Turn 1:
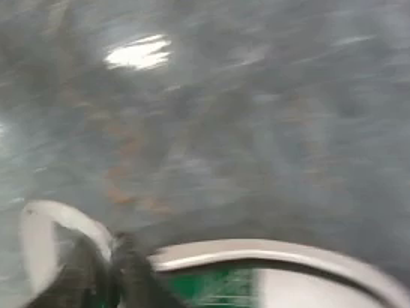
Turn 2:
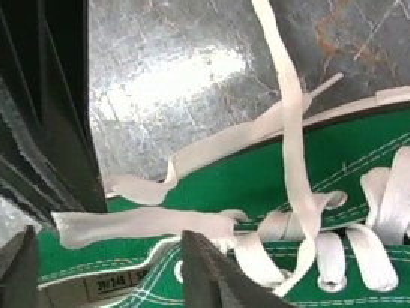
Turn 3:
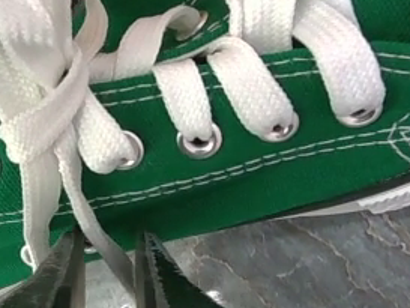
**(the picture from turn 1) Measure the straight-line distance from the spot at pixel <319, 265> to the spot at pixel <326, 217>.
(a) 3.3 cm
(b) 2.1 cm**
(a)

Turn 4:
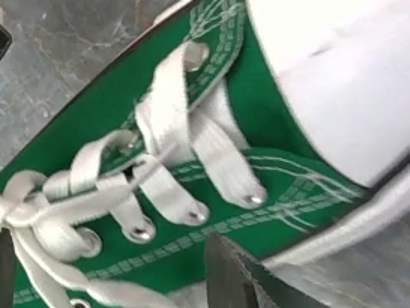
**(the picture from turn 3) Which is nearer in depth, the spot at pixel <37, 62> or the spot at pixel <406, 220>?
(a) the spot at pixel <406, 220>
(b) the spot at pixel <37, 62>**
(b)

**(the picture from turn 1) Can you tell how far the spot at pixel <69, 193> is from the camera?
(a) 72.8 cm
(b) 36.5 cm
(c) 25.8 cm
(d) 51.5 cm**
(c)

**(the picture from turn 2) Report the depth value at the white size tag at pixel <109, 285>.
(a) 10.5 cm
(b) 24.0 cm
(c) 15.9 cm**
(b)

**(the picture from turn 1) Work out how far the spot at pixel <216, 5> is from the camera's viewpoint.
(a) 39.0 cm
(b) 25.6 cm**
(b)

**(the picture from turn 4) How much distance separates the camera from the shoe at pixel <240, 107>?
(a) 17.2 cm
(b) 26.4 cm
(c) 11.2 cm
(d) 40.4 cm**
(a)

